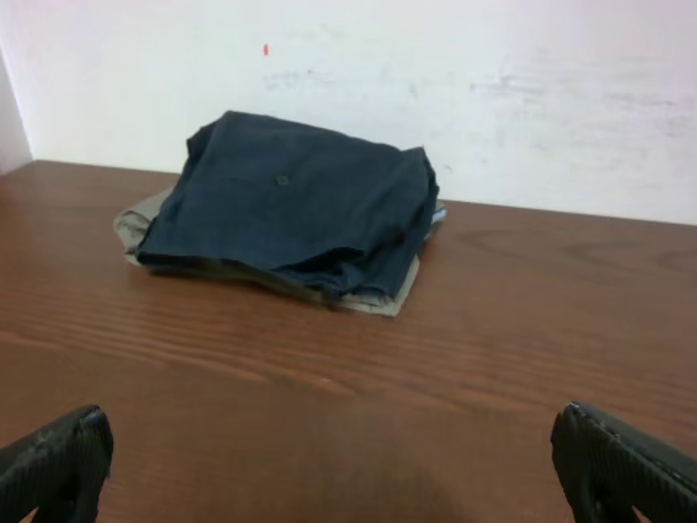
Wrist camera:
I'm wondering how far pixel x=122, y=394 is from the white wall located at x=522, y=87. I need it in centimetres. No need to be exact. Format: JSON
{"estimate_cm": 50}
